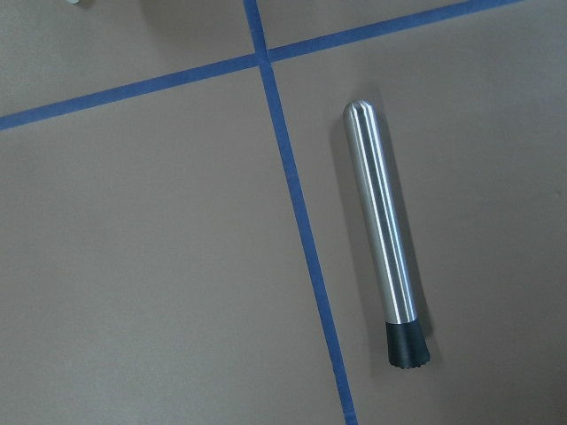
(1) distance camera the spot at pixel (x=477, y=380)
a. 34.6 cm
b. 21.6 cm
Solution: a
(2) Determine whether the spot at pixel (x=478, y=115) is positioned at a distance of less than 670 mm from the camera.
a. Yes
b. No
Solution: a
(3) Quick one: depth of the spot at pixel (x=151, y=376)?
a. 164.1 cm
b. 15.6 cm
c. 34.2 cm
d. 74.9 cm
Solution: c
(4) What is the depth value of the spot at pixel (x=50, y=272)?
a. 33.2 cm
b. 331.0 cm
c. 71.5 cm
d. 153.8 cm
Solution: a
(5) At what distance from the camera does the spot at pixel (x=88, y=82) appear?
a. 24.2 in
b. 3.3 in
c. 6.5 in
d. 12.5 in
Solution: d
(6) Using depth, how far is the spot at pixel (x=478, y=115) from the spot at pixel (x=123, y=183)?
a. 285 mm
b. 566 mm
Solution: a
